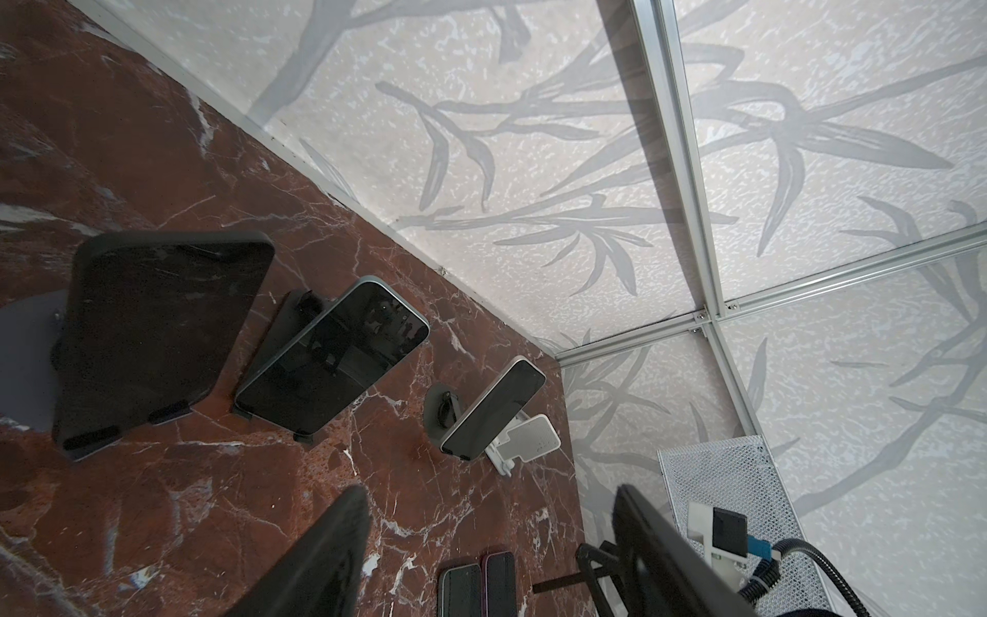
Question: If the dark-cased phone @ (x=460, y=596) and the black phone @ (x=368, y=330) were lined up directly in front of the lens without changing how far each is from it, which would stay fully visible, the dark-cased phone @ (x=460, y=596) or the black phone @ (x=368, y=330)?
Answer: the black phone

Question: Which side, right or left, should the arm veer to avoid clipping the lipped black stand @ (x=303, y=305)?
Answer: right

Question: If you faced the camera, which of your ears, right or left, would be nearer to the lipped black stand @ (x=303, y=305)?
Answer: right

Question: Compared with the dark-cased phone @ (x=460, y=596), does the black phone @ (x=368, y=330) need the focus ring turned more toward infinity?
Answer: no

